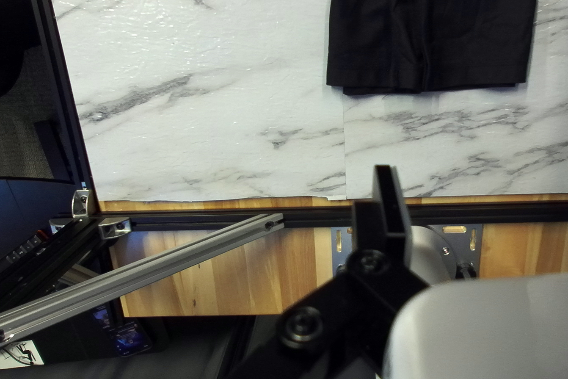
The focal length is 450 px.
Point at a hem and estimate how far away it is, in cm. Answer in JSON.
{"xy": [428, 84], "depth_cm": 47.6}
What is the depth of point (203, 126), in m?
0.517
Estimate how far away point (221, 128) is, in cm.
51.7
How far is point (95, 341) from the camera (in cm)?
87.7
